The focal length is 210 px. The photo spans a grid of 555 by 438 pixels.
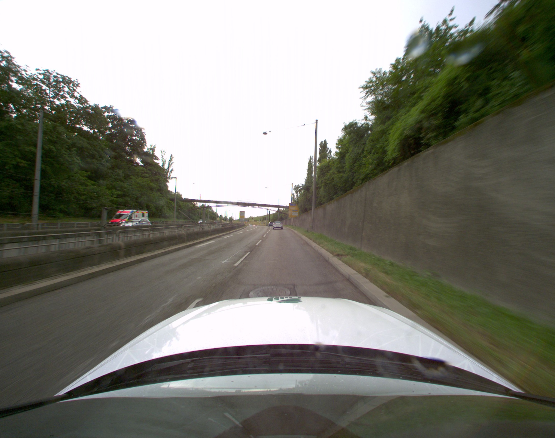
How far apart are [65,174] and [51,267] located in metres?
31.0

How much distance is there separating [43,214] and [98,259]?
1040 inches

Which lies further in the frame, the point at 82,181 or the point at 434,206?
the point at 82,181

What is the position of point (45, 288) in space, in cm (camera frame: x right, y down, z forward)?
(-507, 150, 446)

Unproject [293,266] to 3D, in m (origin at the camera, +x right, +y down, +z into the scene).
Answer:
(0.39, 1.57, 6.80)

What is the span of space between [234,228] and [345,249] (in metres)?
25.0

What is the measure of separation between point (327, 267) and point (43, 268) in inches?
288

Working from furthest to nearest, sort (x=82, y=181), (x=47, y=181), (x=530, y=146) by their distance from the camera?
(x=82, y=181), (x=47, y=181), (x=530, y=146)

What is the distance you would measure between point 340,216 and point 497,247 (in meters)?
8.67

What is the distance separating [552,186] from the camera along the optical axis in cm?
258

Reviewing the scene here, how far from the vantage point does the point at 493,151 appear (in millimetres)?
3378

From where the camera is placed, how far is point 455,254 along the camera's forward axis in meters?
3.87

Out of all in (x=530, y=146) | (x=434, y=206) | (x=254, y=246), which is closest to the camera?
(x=530, y=146)

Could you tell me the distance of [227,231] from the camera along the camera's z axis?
24.3m

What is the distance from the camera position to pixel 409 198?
554 centimetres

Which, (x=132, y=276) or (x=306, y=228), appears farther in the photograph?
(x=306, y=228)

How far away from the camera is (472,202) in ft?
11.9

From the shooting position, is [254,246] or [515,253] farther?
[254,246]

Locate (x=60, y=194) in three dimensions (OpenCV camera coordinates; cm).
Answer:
(-2583, -265, 2433)

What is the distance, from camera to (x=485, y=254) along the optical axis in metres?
3.32

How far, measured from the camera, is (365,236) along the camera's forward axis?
809 centimetres

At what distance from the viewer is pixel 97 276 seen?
574 centimetres

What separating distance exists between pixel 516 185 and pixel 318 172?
58.7 feet
